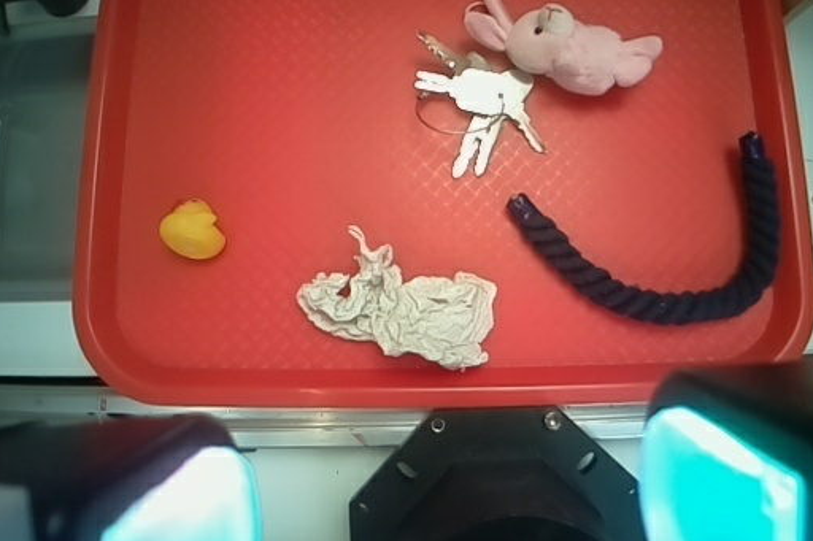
Question: Does the width of the yellow duck exceed 6 cm? Write 1 for yes and 0 for no.
Answer: 0

Question: What's the depth of the crumpled white paper wad in this frame, in centimeters?
Answer: 26.6

Question: How far apart are the crumpled white paper wad at pixel x=407, y=308 and the red tray at pixel x=258, y=23 in real space, point to point, in centimeters?
Answer: 18.9

Question: So how far away from us is the pink plush animal in this picture, in centimeters?
Answer: 26.6

